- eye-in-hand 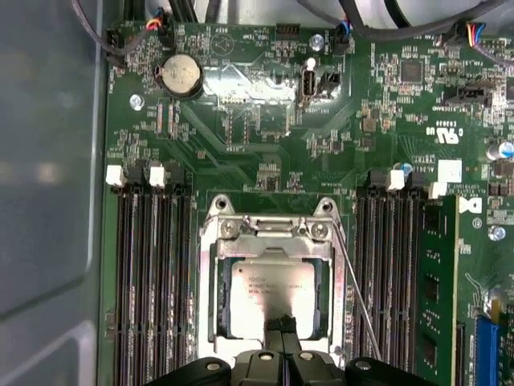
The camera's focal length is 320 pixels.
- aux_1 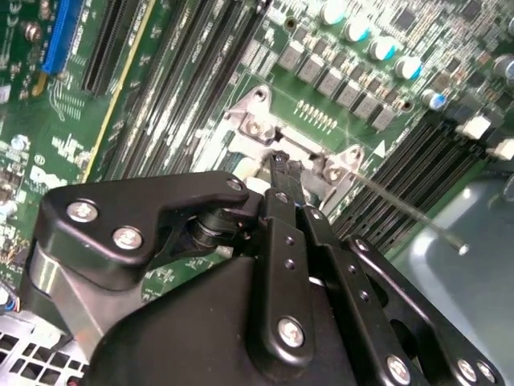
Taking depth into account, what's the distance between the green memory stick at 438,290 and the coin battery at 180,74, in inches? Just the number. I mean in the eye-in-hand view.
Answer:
6.4
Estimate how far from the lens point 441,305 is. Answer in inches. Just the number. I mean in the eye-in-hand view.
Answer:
5.7
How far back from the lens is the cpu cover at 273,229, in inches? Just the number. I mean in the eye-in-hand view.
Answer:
6.4
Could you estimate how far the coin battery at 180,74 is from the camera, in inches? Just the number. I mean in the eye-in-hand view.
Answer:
6.4
